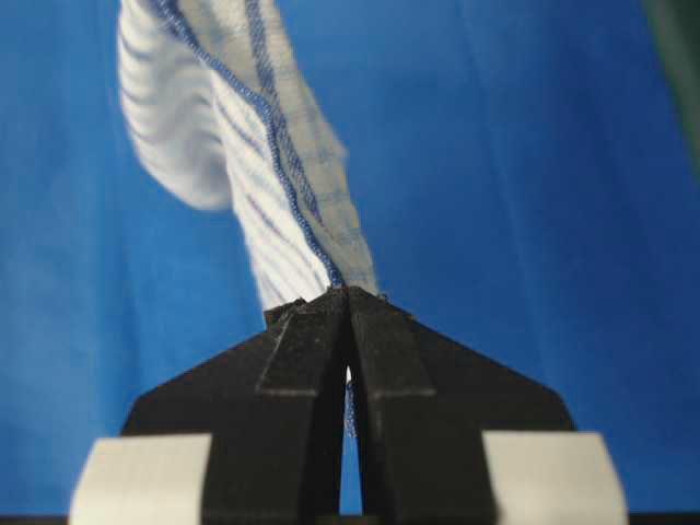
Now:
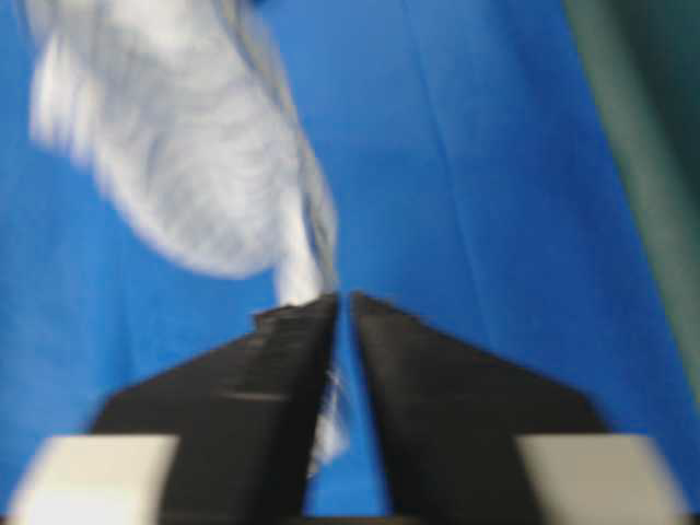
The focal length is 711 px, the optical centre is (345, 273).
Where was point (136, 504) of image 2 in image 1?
on the gripper
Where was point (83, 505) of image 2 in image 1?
on the gripper
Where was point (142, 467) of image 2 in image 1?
on the gripper
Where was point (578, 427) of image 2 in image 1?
on the gripper
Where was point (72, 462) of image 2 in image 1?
on the gripper
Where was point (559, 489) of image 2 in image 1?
on the gripper
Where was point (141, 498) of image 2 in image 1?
on the gripper
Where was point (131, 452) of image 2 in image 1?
on the gripper
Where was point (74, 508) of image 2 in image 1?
on the gripper
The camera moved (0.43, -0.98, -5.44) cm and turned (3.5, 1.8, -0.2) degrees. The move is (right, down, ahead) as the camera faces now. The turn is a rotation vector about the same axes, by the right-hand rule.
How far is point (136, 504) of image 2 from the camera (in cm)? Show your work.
Same point in image 1: it moves with the camera, so can't triangulate
Estimated depth ≈ 7.7 cm
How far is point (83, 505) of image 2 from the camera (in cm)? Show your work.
Same point in image 1: it moves with the camera, so can't triangulate
Estimated depth ≈ 7.7 cm
